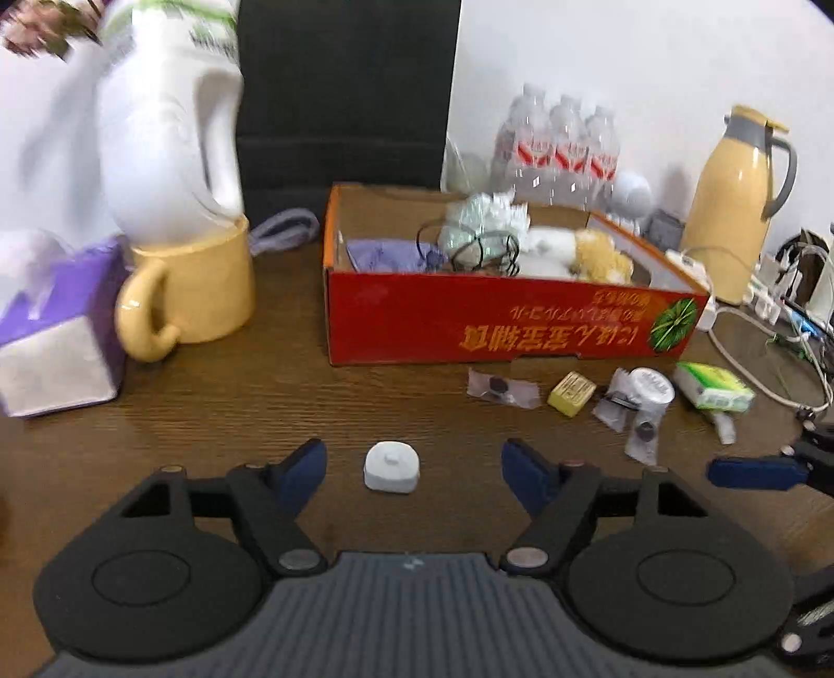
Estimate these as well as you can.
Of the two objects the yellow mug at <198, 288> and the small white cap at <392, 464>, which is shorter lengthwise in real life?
The small white cap.
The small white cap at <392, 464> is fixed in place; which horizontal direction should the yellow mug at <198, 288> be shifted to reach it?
Right.
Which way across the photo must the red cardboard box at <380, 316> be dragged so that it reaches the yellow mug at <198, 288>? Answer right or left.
Left.
